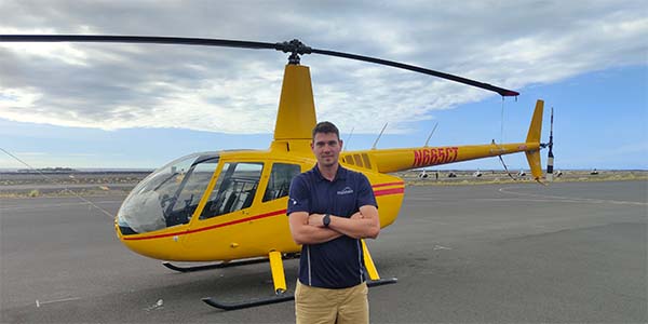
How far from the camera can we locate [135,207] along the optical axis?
17.7ft

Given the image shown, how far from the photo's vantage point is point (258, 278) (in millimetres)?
6641

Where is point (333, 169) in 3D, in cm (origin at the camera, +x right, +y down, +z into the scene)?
(6, 5, 273)

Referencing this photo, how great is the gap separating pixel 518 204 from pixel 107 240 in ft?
53.8

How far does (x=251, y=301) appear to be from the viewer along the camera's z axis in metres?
5.00

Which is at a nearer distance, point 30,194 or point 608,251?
point 608,251

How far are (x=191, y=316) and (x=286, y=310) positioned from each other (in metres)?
1.12

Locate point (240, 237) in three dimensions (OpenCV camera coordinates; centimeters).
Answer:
(-112, 100, 554)

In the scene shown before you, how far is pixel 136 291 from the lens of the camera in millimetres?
5988

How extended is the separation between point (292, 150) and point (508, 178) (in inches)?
2033

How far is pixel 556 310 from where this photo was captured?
508 centimetres

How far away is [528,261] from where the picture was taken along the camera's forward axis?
7.63 m

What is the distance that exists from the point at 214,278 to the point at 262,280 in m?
0.81

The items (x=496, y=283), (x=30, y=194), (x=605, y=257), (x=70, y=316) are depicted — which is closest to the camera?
(x=70, y=316)

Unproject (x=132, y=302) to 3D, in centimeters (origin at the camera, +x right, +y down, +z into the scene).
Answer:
(-253, 186, 547)

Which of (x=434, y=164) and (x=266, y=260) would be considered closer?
(x=266, y=260)

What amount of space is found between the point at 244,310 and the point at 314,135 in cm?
321

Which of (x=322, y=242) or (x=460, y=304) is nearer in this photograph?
(x=322, y=242)

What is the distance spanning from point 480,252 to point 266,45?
612cm

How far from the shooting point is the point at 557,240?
9.78m

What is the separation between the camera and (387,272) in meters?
7.05

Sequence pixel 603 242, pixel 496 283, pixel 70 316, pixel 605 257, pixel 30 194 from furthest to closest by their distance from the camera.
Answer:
pixel 30 194, pixel 603 242, pixel 605 257, pixel 496 283, pixel 70 316

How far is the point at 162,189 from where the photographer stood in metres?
5.46
